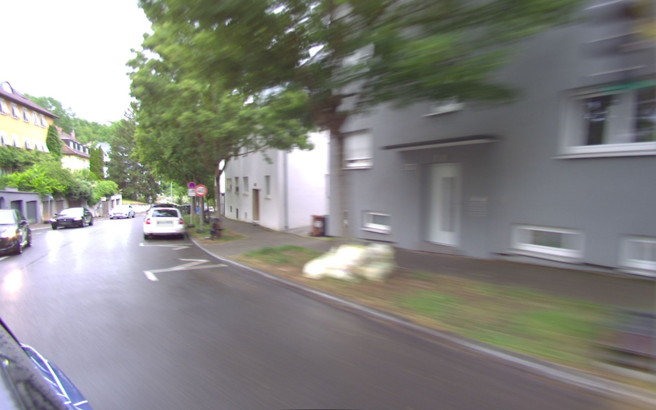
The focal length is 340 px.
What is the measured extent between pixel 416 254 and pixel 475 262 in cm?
164

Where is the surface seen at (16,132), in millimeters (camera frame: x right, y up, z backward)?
(-32880, 7506, -36617)

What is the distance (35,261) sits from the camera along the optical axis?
931 centimetres

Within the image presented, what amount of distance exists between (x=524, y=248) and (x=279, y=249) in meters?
6.34

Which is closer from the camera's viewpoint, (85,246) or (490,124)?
(490,124)

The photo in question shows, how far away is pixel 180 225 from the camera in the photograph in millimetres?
15597

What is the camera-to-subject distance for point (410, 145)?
8.62m

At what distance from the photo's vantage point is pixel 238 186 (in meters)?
29.2

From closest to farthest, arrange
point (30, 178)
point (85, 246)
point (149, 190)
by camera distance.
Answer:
point (85, 246), point (30, 178), point (149, 190)

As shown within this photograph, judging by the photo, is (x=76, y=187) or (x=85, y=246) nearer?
(x=85, y=246)

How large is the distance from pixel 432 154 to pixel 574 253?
366cm

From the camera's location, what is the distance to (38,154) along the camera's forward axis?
36040 mm

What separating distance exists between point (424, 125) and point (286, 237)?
26.6 ft

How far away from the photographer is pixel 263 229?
19733mm

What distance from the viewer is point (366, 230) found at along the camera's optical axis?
10896 mm

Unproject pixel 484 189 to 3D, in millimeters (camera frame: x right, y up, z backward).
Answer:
(3605, 317, -7605)

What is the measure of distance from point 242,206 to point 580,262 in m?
23.7

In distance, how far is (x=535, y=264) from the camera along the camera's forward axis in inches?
264

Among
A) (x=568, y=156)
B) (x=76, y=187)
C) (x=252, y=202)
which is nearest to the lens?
(x=568, y=156)

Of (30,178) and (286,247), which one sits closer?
(286,247)

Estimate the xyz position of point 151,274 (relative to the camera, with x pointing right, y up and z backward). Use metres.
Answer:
(-9.33, -3.75, -18.56)

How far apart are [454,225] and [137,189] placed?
80.9 metres

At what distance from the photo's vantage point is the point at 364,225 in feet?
36.2
